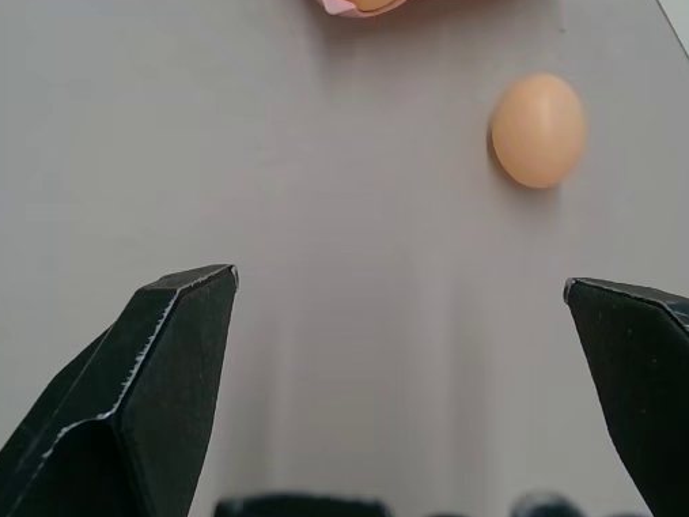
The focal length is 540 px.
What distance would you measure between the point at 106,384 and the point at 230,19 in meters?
0.190

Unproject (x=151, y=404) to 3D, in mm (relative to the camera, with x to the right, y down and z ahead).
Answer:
(-23, 17, 65)

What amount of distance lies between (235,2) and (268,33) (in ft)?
0.059

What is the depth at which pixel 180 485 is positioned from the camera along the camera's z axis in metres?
0.073

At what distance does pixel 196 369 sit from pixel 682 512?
0.228 feet

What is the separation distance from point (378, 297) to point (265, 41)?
11.2cm

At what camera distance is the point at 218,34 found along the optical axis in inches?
8.37

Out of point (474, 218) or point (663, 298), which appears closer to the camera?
point (663, 298)

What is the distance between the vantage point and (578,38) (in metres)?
0.264

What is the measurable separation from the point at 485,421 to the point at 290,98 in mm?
148

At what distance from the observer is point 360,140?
0.717ft

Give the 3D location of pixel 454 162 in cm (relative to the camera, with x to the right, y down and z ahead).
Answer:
(4.7, -4.1, 22.8)

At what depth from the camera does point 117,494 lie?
0.063 m

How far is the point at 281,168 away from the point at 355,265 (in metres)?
0.047

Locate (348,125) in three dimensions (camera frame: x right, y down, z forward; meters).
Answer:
(0.002, -0.054, 0.219)

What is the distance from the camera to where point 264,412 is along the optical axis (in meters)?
0.186

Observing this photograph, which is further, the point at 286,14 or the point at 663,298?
the point at 286,14

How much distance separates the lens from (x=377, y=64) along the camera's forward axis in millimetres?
229

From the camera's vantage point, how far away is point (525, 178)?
22.4 cm

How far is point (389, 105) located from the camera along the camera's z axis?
0.226 m
